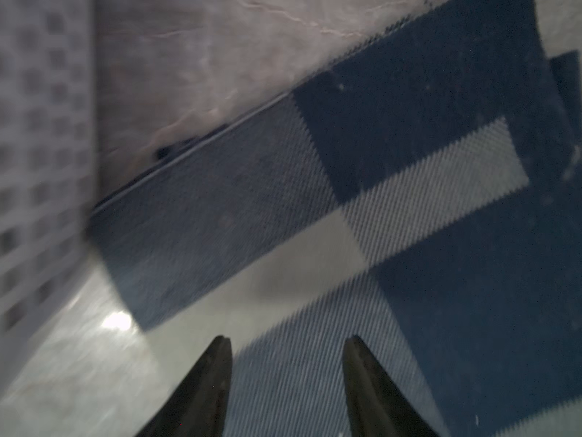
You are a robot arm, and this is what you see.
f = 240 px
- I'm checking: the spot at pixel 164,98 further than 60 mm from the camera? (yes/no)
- yes
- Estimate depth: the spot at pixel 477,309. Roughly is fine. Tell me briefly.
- Roughly 126 mm from the viewpoint.
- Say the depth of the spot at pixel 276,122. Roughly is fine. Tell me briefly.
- The spot at pixel 276,122 sits about 112 mm away.
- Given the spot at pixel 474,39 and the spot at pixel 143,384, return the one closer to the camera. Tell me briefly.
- The closer one is the spot at pixel 474,39.
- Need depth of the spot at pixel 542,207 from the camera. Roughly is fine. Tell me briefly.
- Estimated at 116 mm.
